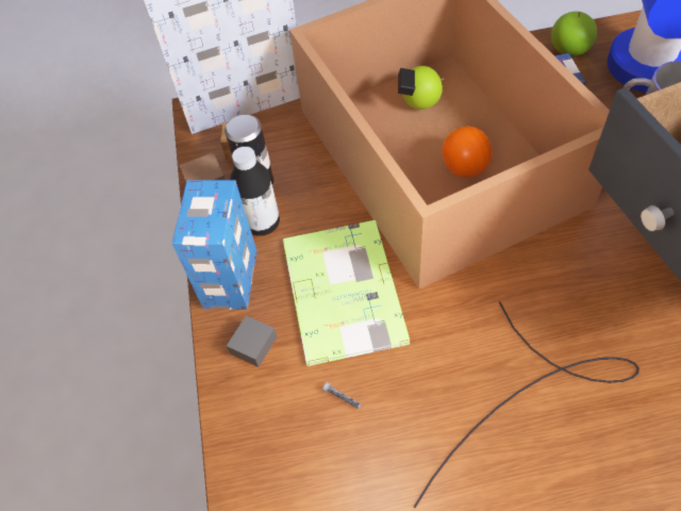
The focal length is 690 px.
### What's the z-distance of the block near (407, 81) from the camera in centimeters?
108.1 cm.

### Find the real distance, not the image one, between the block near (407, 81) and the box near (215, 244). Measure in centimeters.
43.7 cm.

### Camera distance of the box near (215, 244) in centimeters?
83.9 cm.

